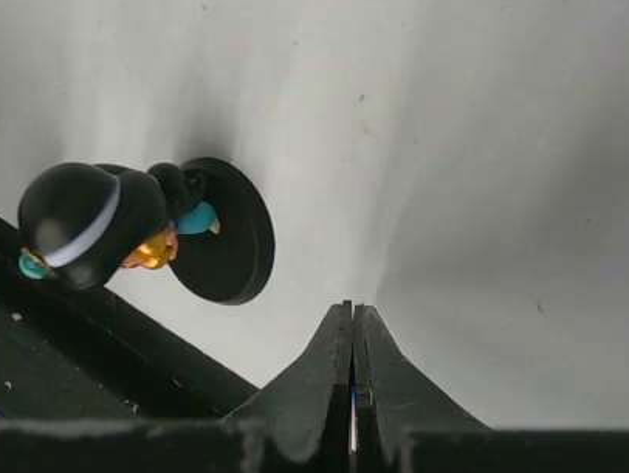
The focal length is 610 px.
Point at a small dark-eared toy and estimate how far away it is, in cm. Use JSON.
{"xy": [95, 220], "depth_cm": 14.1}
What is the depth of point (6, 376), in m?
0.28
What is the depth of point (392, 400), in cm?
8.6
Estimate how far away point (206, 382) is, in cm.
22.2
